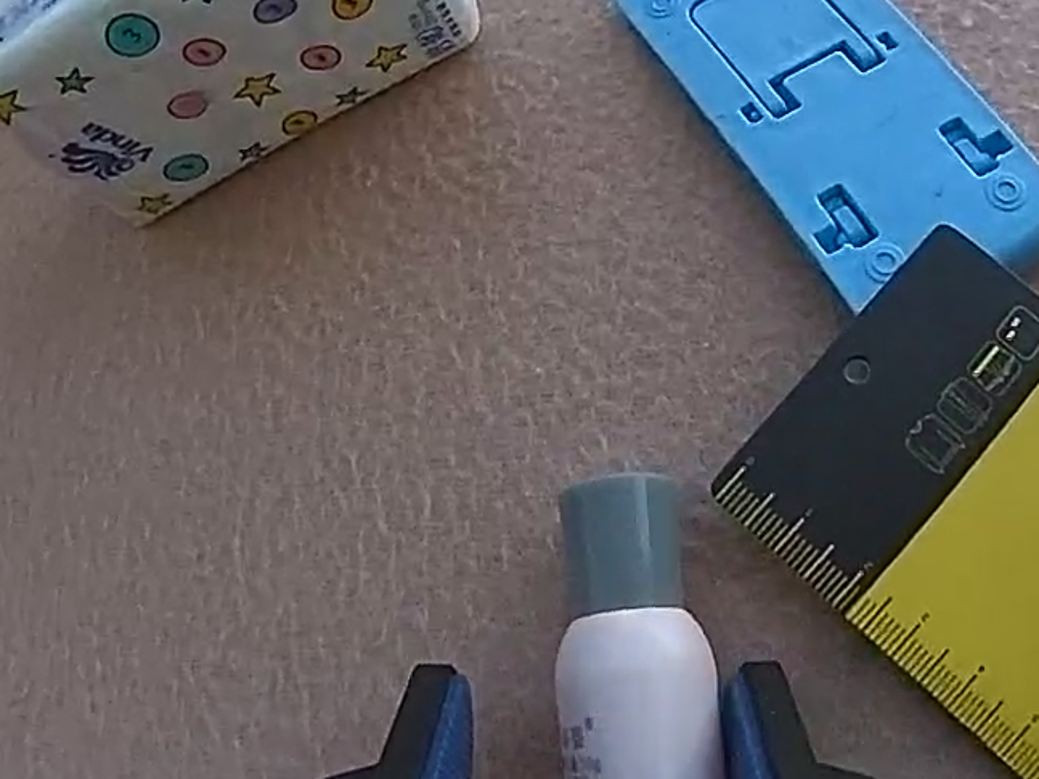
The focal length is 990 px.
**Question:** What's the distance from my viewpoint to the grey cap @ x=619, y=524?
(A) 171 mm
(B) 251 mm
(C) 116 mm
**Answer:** (C)

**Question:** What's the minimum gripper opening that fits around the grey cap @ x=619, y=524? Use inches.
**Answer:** 0.5 in

